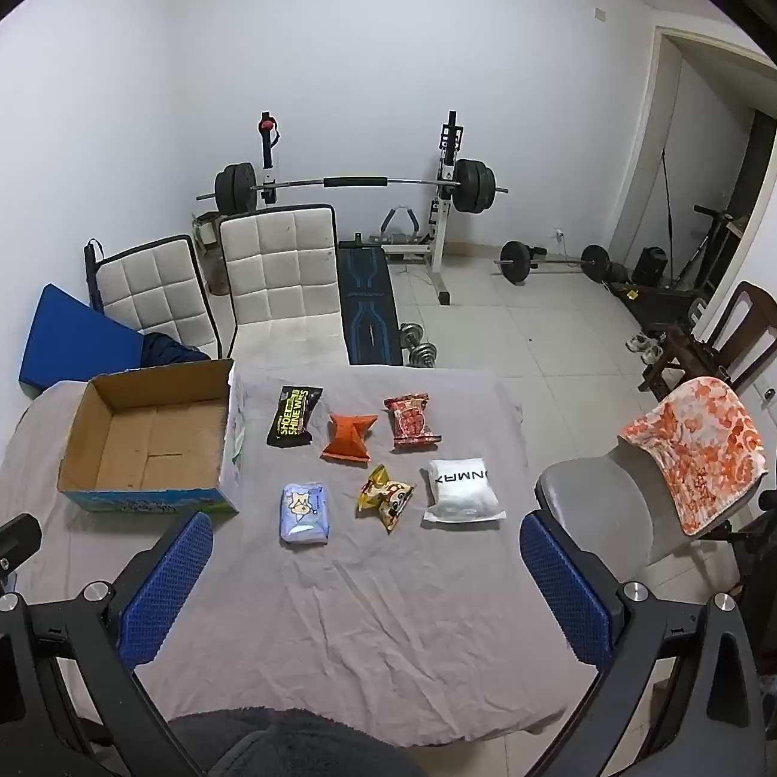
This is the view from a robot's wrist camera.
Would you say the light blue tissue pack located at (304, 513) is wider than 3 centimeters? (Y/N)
Y

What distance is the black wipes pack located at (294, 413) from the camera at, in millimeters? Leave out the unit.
678

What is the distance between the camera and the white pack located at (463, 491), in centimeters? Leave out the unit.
55.4

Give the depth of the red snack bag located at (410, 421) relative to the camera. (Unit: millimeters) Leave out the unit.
664

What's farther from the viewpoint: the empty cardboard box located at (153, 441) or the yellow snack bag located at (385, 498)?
empty cardboard box

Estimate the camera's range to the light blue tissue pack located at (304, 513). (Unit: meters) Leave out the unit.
0.555

